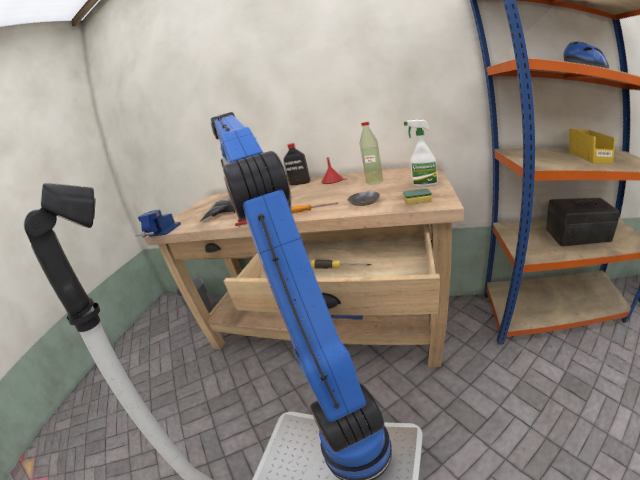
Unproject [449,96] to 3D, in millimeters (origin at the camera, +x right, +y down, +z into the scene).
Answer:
(643, -713, 1157)

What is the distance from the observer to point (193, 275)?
7.451ft

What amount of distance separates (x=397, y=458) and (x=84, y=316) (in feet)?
3.03

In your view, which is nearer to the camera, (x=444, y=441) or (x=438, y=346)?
(x=444, y=441)

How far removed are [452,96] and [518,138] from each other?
16.62 inches

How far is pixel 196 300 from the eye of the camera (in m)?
1.53

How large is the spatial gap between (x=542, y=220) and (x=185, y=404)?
7.660ft

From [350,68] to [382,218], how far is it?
2.811 feet

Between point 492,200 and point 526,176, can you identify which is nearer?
point 526,176

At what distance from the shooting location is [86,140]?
168.1 cm

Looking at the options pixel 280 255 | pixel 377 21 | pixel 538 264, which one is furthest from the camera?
pixel 377 21

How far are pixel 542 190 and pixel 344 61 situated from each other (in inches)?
50.92

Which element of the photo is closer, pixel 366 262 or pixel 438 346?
pixel 366 262

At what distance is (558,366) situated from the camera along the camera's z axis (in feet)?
3.14

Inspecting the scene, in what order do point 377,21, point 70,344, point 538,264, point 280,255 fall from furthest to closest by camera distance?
point 70,344, point 377,21, point 538,264, point 280,255

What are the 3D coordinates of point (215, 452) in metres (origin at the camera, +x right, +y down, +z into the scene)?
(-0.505, 1.028, 1.010)

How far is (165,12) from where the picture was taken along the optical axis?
122.2cm

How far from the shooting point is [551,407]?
798 millimetres

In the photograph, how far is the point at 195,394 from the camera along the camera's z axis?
1.36 meters

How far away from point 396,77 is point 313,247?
3.053ft

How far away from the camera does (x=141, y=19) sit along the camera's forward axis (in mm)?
1265

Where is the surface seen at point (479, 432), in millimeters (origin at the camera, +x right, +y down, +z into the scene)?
(684, 825, 858)

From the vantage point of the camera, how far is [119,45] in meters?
1.39
